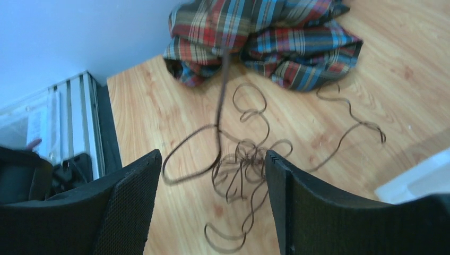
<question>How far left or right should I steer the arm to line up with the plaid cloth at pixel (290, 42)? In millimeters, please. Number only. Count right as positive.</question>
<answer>+108</answer>
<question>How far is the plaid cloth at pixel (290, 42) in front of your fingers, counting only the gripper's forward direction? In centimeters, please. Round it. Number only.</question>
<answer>24</answer>
